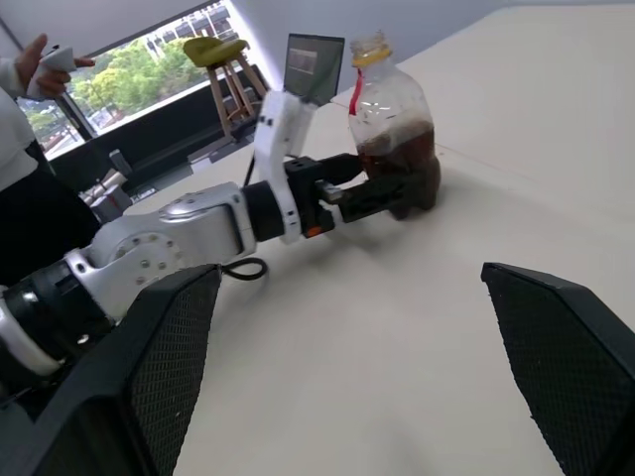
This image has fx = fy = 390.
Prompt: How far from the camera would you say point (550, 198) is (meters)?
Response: about 0.315 metres

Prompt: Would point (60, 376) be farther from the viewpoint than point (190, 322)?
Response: yes

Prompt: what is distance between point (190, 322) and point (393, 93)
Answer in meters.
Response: about 0.274 metres

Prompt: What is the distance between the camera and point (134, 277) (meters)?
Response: about 0.263 metres

